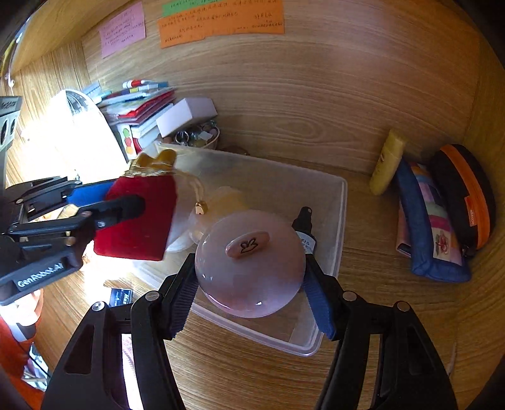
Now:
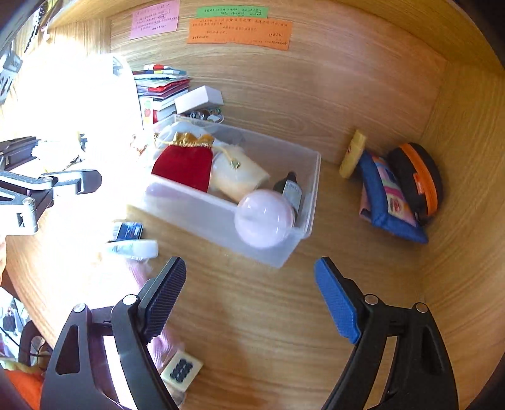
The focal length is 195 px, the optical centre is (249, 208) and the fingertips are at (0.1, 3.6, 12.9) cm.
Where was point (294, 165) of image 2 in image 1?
[309, 198]
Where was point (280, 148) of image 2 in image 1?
[289, 175]
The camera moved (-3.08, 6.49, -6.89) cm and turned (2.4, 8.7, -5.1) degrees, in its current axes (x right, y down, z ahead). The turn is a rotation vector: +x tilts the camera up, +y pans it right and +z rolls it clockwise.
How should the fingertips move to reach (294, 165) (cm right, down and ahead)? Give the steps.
Same point in image 1: (309, 198)
Lens distortion: small
Corrected for the turn = (309, 198) rotated by (-2.4, -8.7, 5.1) degrees = (278, 210)
Parallax in y = 210 - 165 = 45 px
Pixels from centre = 210 - 208 = 2 px
Depth = (focal length * move down - pixels from centre * move ahead) / parallax = (195 * 6.49 - 2 * (-6.89)) / 45 = (1265.55 - (-13.78)) / 45 = 1279.33 / 45 = 28.4 cm
Right of the camera: about 6.7 cm
Down from the camera: about -6.5 cm
Offset = (right, down, depth) - fingertips = (6.7, -6.5, 28.4) - (0.1, 3.6, 12.9) = (6.6, -10.1, 15.5) cm
Between the fingers? no
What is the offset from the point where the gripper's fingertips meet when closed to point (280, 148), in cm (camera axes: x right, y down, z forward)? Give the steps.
Same point in image 1: (289, 175)
Lens distortion: too large to triangulate
Estimated depth: about 27.2 cm
Right of the camera: about 4.5 cm
Down from the camera: about -8.8 cm
Offset = (right, down, depth) - fingertips = (4.5, -8.8, 27.2) - (0.1, 3.6, 12.9) = (4.4, -12.4, 14.3) cm
Between the fingers? no
